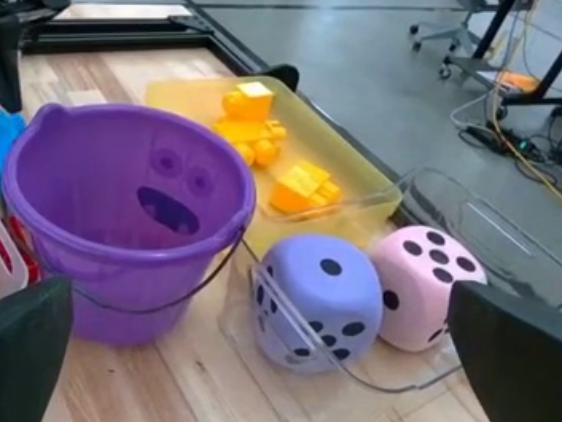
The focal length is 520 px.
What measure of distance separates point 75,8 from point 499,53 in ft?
11.108

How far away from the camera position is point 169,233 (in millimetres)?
438

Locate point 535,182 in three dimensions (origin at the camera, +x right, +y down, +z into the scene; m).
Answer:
(1.285, -0.146, 2.821)

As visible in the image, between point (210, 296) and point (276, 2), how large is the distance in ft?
12.666

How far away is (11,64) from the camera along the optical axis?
1.446 ft

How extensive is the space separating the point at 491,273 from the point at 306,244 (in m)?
0.196

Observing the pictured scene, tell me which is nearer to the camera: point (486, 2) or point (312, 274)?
point (312, 274)

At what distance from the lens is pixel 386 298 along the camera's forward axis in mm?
451

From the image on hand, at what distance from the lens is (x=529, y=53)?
140.78 inches

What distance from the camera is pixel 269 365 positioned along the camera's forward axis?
16.25 inches

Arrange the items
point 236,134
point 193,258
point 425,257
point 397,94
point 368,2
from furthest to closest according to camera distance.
point 368,2
point 397,94
point 236,134
point 425,257
point 193,258

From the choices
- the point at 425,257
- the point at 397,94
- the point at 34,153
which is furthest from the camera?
the point at 397,94

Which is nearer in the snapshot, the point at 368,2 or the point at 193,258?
the point at 193,258

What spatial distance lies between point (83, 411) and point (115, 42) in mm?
582

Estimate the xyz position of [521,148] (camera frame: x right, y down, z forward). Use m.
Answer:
(1.304, -0.341, 3.024)

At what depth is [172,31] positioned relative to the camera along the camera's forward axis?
2.773 ft

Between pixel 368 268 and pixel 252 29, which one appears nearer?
pixel 368 268

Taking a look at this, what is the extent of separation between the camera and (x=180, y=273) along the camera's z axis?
306 millimetres

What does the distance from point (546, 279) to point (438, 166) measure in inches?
90.43

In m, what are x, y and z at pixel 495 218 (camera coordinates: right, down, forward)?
(0.190, 0.007, 0.492)

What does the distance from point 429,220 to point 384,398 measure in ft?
0.818

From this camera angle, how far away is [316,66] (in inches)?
127.15

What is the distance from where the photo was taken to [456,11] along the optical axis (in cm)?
467.2
